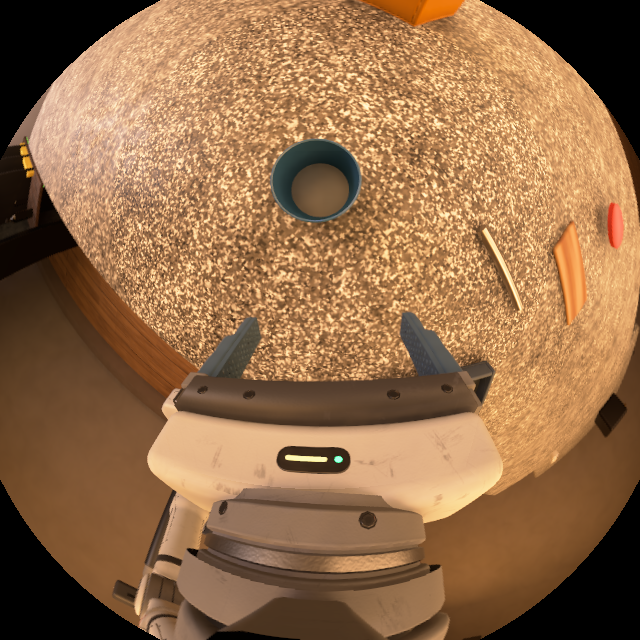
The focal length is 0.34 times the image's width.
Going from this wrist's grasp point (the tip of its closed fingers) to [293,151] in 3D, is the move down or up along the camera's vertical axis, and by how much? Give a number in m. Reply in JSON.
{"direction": "up", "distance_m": 0.151}

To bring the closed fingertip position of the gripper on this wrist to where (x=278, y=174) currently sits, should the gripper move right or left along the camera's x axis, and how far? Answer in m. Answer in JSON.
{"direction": "left", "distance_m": 0.044}

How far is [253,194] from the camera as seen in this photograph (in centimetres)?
22.1

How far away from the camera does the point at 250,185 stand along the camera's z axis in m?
0.216

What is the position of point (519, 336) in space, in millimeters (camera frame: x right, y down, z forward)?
(376, 31, 282)

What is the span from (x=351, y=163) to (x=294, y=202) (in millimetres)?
86

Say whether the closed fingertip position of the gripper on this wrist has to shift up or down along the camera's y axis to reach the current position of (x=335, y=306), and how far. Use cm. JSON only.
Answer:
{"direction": "up", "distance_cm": 2.2}

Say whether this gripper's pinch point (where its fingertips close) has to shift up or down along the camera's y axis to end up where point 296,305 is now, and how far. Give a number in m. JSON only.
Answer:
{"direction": "up", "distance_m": 0.024}

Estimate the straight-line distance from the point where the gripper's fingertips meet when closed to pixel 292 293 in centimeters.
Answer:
12.6

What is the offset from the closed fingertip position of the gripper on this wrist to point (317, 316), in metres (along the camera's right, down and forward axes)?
(-0.010, -0.009, 0.125)

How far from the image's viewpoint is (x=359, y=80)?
142 millimetres

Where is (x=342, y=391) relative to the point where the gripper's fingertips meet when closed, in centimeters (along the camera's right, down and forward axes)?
(0.1, 2.0, -9.3)

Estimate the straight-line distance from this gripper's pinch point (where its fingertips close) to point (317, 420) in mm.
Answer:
107

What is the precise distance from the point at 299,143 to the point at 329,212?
9.3cm

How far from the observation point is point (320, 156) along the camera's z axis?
6.79 inches

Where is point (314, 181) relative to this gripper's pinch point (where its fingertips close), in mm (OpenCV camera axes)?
(-13, -158, 41)

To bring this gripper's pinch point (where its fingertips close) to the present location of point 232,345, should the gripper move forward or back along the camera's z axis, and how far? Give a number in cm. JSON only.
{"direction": "back", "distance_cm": 3.7}

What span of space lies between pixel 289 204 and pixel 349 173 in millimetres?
68

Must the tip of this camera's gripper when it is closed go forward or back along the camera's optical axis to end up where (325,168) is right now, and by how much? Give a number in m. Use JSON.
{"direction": "forward", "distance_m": 0.034}

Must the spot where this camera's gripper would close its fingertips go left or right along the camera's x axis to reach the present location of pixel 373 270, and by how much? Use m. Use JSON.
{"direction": "right", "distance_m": 0.059}
